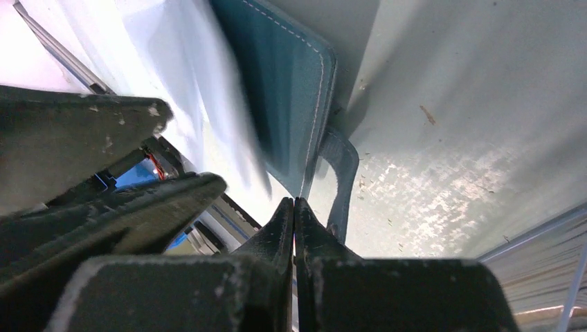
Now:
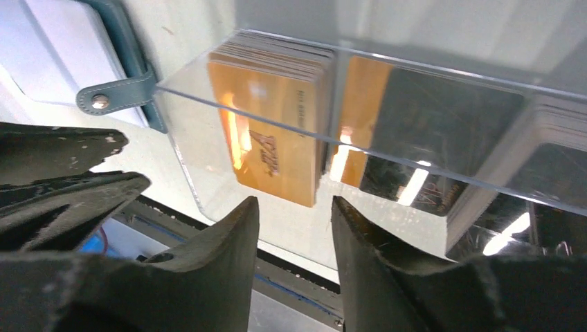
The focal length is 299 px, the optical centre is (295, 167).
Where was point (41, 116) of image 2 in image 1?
[139, 85]
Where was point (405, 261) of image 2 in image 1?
on the gripper
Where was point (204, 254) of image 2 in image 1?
on the gripper
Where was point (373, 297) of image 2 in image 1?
on the gripper
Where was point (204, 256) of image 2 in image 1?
on the gripper
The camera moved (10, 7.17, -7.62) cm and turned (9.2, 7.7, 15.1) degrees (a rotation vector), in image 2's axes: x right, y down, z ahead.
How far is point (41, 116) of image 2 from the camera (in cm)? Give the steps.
In image 1: (139, 85)
Lens distortion: small
Corrected for the turn = (139, 85) rotated by (-9.2, -7.7, -15.1) degrees = (77, 181)
Shift in y = 181 − 116 = 65 px
Pixels from centre = 181 − 167 = 14 px
Depth = (focal length × move down − pixels from centre × move ahead) / shift = (299 × 7.17 − 14 × (-7.62)) / 65 = (2143.83 − (-106.68)) / 65 = 2250.51 / 65 = 34.6 cm
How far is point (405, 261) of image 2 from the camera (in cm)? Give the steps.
In image 1: it moves with the camera, so can't triangulate
Estimated depth ≈ 7.1 cm
